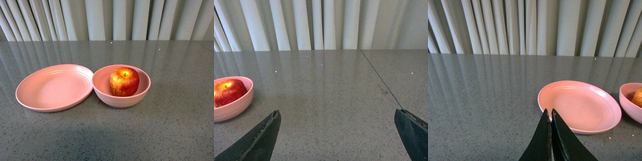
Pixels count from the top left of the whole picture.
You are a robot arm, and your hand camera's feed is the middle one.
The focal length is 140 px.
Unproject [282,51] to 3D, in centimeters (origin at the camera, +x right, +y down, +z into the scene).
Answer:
(-19.1, -14.3, 70.0)

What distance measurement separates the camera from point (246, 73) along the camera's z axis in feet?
1.68

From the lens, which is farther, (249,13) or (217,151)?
(249,13)

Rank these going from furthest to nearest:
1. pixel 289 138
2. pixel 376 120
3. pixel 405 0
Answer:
1. pixel 405 0
2. pixel 376 120
3. pixel 289 138

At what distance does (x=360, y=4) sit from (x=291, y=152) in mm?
642

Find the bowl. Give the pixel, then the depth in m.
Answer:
[233,105], 0.269 m

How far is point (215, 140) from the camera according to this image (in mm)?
262

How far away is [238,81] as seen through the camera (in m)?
0.32

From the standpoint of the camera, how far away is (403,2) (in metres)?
0.63

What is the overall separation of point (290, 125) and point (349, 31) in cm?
53.8

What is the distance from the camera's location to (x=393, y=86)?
1.355ft

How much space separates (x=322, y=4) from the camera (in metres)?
0.63

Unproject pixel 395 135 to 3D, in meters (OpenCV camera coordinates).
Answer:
(0.141, 0.104, 0.265)

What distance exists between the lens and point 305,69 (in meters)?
0.52

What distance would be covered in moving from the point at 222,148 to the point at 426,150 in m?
0.30

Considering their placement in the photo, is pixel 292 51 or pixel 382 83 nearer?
pixel 382 83

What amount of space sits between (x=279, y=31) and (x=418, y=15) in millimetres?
660

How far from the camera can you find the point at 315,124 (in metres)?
0.29
